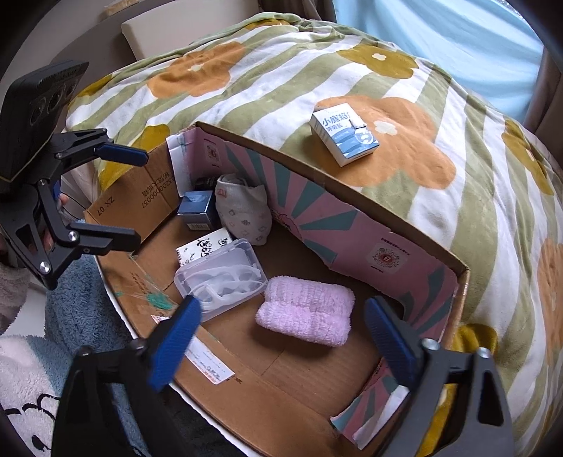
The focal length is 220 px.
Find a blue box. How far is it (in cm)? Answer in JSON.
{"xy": [196, 208], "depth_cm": 22.4}
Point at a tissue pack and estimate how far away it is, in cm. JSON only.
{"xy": [203, 246], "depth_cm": 21.6}
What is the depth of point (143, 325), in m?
0.106
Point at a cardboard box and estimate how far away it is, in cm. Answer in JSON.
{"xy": [281, 372], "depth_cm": 17.1}
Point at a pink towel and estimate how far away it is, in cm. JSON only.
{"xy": [305, 309], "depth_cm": 17.1}
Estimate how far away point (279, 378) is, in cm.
16.8
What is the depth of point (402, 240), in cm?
14.0
